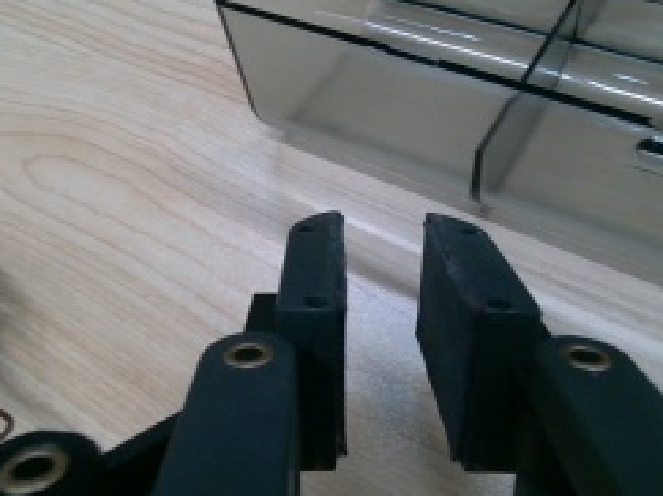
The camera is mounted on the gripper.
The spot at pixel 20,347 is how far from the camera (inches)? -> 5.4 in.
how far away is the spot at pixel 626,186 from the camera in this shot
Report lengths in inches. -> 4.3 in.
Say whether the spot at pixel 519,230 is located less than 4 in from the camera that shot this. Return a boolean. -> False
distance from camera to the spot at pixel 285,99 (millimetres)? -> 141 mm.
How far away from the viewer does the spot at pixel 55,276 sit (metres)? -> 0.147 m.
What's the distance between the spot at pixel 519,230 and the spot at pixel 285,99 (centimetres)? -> 6.3 cm.
